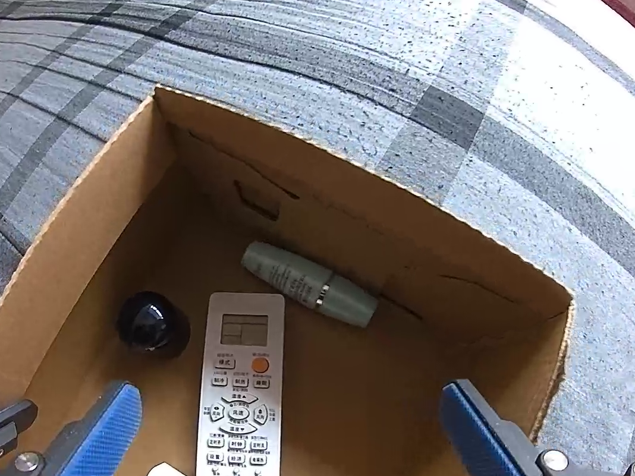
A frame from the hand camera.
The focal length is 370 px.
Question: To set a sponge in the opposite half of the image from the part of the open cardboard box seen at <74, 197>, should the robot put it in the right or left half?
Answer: right

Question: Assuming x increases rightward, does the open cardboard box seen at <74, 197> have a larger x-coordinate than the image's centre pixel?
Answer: no

